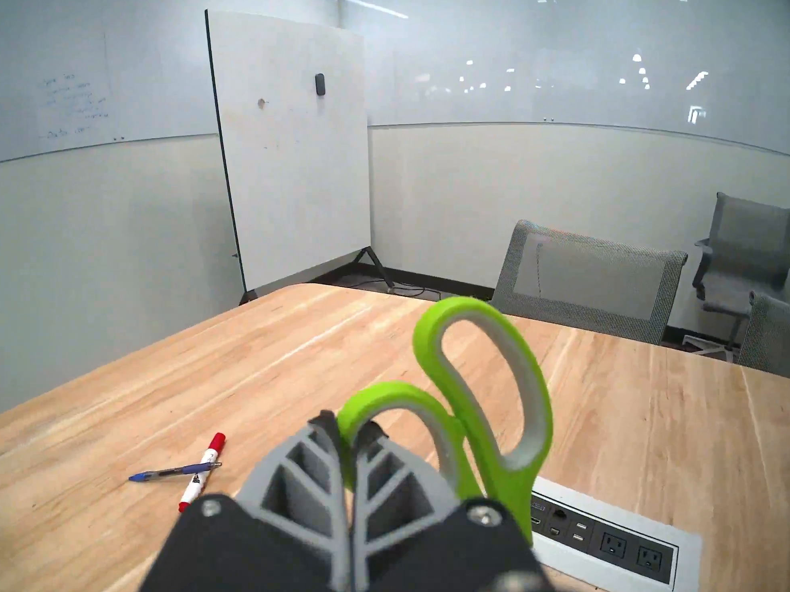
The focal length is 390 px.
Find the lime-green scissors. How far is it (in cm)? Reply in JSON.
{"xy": [509, 472], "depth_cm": 13.2}
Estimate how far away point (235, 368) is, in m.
0.763
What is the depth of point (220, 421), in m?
0.617
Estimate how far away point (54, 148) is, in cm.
153.2
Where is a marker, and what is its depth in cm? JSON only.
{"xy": [203, 466], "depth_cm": 49.6}
